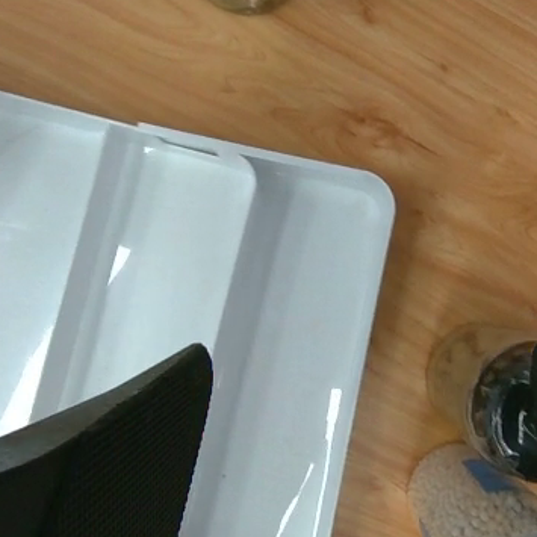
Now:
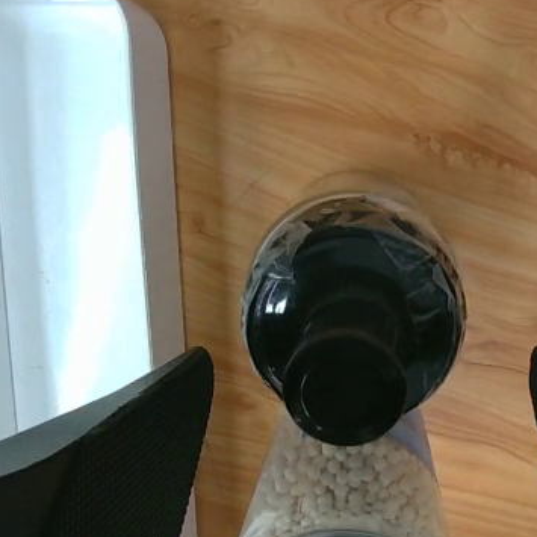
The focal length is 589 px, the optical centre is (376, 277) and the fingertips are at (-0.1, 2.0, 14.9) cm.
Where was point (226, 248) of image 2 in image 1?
[392, 365]
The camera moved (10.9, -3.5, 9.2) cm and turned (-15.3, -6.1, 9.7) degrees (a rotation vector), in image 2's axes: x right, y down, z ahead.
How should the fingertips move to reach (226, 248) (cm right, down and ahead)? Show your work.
Same point in image 1: (392, 365)
Lens distortion: small
With the camera's turn undone = (392, 365) rotated by (15.3, 6.1, -9.7) degrees = (456, 198)
Parallax in x = 456 - 226 = 230 px
Pixels from centre = 456 - 376 = 80 px
Depth = (focal length * move right - pixels from centre * move ahead) / parallax = (589 * 10.9 - 80 * 9.2) / 230 = (6420.1 - 736) / 230 = 5684.1 / 230 = 24.7 cm
Right of the camera = (x - centre x) * depth / focal length = (226 - 376) * 24.7 / 589 = -6.3 cm
Down from the camera = (y - centre y) * depth / focal length = (248 - 277) * 24.7 / 589 = -1.2 cm
From the fingertips = (right, down, depth) - fingertips = (-6.3, -1.2, 24.7) - (-0.1, 2.0, 14.9) = (-6.2, -3.2, 9.8) cm
Between the fingers? no
